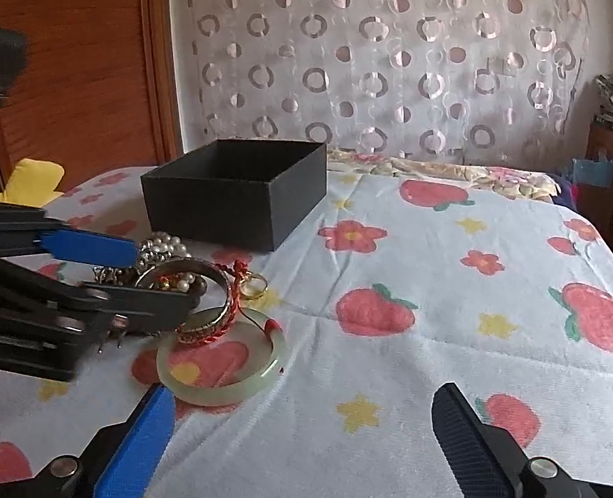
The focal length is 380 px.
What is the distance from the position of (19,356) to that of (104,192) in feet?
1.39

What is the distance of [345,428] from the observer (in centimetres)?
15.9

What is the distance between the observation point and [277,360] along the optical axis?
187mm

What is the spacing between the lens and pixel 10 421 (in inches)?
5.93

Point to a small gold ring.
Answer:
[254,285]

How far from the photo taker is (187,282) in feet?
0.76

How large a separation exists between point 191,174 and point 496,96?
1.98 m

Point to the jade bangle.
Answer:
(222,368)

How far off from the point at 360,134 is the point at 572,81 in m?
1.30

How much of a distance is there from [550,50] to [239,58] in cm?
176.7

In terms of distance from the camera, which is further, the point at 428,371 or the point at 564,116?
the point at 564,116

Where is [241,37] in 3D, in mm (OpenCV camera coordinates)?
(-374, -1264, 2005)

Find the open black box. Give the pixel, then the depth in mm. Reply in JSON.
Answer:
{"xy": [238, 190], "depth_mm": 279}

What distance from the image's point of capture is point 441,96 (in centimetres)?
190.1

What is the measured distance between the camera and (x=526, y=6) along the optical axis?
4.865 ft

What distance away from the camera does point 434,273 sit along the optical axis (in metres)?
0.27

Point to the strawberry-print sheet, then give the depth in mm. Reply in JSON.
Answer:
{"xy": [430, 368], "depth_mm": 188}

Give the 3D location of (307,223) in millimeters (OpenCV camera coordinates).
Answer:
(1, -22, 342)

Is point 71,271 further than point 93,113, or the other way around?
point 93,113

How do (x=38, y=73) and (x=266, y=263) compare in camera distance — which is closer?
(x=266, y=263)

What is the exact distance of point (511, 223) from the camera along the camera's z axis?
0.34m
